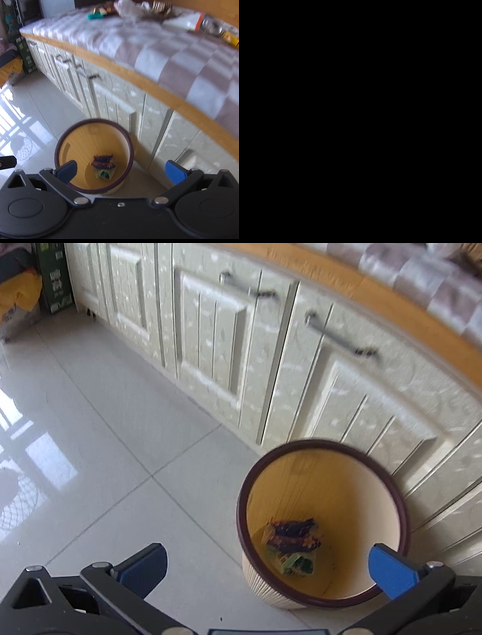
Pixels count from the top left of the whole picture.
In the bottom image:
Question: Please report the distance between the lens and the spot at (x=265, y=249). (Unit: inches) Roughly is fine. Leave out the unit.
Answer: 13

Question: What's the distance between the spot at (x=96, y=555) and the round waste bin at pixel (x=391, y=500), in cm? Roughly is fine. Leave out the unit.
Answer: 58

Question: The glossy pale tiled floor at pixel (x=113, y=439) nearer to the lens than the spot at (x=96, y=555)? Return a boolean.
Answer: False

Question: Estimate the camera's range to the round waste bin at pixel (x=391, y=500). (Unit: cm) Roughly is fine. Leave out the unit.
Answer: 41

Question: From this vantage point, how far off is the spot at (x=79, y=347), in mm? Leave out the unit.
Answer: 979

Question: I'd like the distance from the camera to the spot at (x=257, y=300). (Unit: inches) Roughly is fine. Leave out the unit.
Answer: 17

